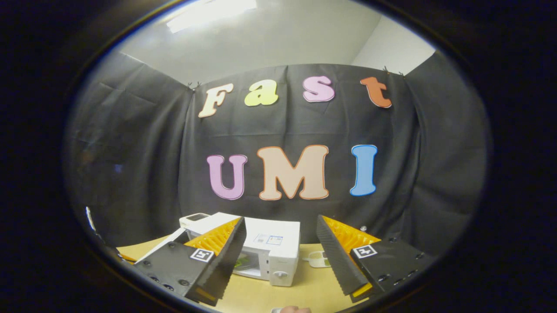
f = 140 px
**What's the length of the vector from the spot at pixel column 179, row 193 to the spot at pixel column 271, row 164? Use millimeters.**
approximately 770 mm

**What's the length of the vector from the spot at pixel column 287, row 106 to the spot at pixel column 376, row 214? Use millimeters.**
approximately 878 mm

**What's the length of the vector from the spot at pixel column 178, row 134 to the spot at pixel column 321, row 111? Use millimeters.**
approximately 1015 mm

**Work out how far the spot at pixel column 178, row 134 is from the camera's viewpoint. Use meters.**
approximately 0.839 m

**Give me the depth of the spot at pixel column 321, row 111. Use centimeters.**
approximately 70.9 cm

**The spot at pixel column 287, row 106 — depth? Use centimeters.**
approximately 74.4 cm

